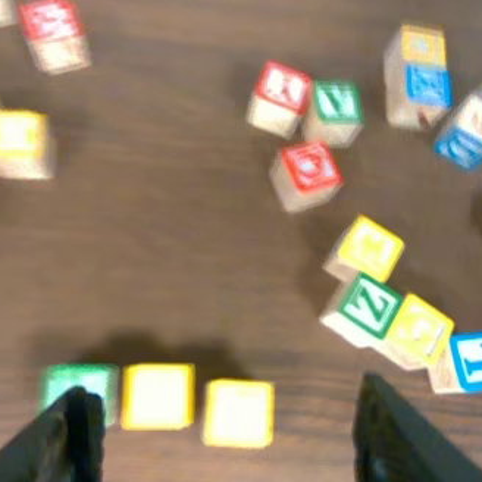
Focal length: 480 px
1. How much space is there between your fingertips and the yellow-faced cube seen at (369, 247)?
21.0 centimeters
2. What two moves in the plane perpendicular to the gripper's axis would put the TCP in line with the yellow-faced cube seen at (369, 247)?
right: 9.3 centimeters, down: 5.4 centimeters
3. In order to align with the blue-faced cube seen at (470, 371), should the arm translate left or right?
right
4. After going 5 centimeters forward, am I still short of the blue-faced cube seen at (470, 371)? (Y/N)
Y
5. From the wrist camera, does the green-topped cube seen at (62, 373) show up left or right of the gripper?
left
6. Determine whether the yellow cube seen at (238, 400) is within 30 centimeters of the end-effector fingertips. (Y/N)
Y
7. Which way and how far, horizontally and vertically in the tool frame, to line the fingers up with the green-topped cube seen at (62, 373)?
left: 7.6 centimeters, down: 9.5 centimeters
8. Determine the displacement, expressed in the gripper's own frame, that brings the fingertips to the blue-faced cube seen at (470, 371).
right: 14.3 centimeters, down: 10.7 centimeters, forward: 13.3 centimeters
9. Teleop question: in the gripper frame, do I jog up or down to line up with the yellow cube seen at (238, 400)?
down
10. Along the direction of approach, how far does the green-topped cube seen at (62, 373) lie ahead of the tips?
11.7 centimeters
